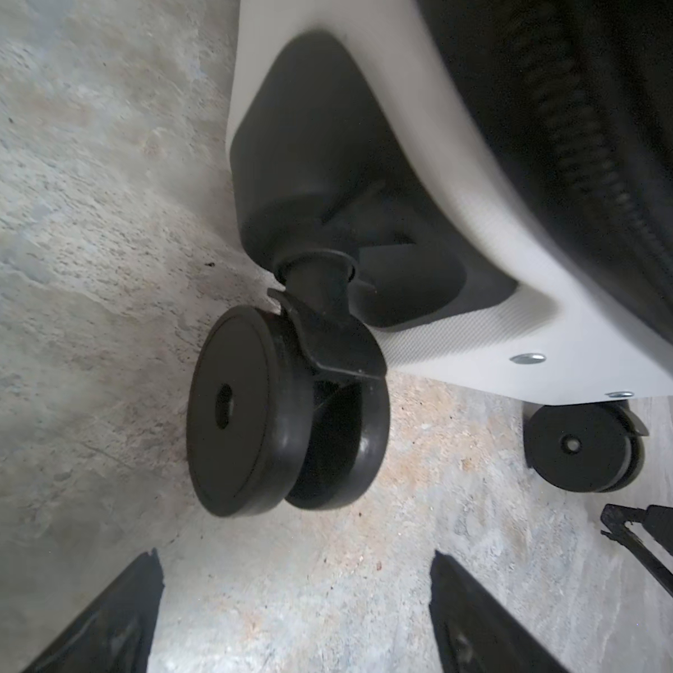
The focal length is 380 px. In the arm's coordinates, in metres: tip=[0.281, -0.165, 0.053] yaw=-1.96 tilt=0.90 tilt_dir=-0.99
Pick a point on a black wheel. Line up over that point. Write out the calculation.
Black wheel: at (252, 388)
Going straight down, the gripper lands at: (214, 542)
Offset right in the image ≈ -0.013 m, ignoring height (the point only appears right of the landing spot because of the viewpoint)
Offset up in the image ≈ 0.043 m
Image right, in the arm's axes = (cos(yaw), sin(yaw)) = (cos(-1.96), sin(-1.96)) = (-0.379, -0.925)
Image up, in the arm's axes = (-sin(yaw), cos(yaw)) = (0.925, -0.379)
Move = offset right · image right + offset up · image up = -0.013 · (-0.379, -0.925) + 0.043 · (0.925, -0.379) = (0.045, -0.004) m
Target = tip + move = (0.281, -0.165) + (0.045, -0.004) = (0.326, -0.169) m
Length of the move = √(0.045² + (-0.004)²) = 0.045 m
Lined up to begin with (within 0.02 m)? 0.045 ≥ 0.02, so no
